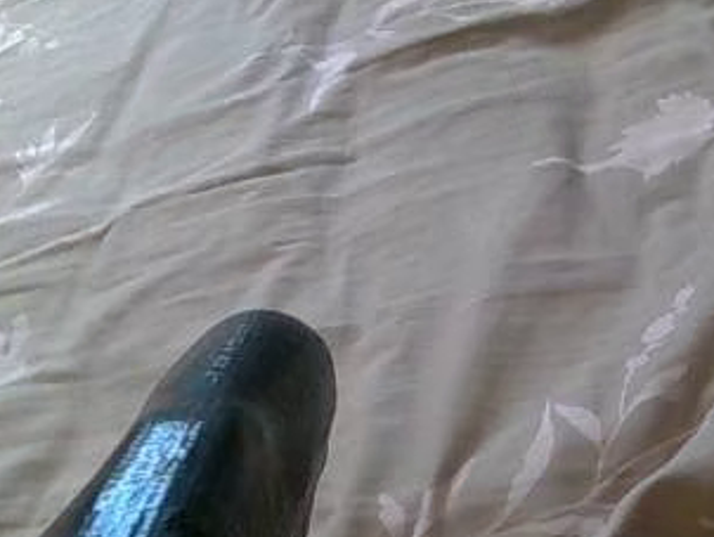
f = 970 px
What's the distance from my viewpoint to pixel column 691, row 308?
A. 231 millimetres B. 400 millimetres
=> B.
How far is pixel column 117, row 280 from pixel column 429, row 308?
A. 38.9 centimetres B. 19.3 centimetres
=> B.
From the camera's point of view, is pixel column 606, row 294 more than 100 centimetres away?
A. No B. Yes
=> A.
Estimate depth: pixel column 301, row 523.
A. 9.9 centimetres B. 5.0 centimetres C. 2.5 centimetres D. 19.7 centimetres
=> A.
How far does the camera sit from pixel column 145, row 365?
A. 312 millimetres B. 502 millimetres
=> B.
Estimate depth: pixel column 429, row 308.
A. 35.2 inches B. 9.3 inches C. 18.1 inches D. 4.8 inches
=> C.
